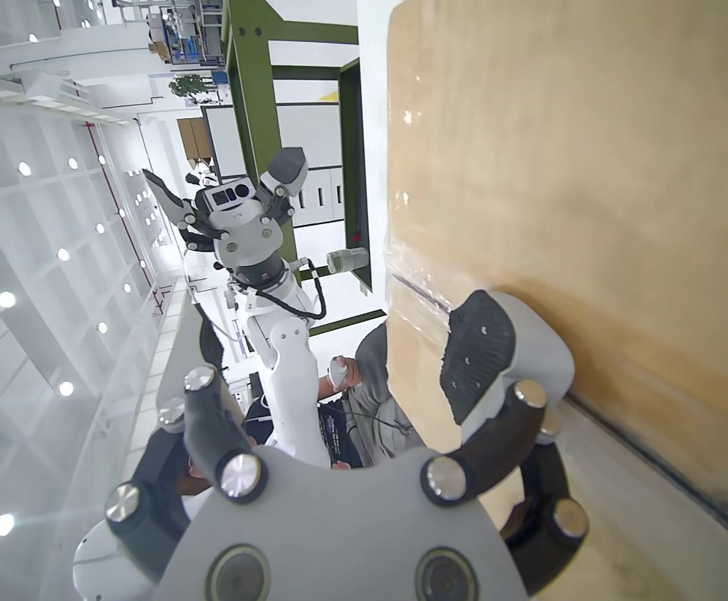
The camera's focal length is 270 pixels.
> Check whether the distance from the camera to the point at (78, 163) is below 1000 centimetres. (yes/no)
yes
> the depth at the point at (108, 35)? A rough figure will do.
353 centimetres
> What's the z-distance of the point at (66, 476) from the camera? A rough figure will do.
337 centimetres
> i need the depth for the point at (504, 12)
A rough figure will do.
6 centimetres
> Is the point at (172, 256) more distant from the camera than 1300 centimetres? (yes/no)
no
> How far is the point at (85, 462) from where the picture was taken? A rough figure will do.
363 centimetres
